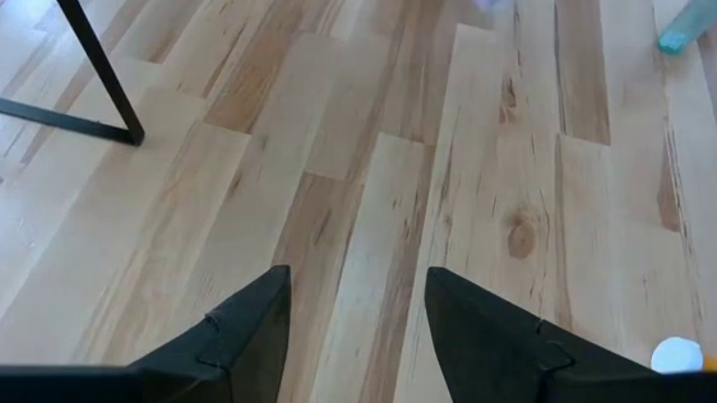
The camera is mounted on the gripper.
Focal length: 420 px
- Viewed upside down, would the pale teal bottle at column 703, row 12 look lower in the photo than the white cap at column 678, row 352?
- Yes
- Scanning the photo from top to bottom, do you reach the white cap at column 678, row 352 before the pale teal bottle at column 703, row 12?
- No
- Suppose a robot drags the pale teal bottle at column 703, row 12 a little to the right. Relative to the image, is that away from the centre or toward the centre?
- Away from the centre
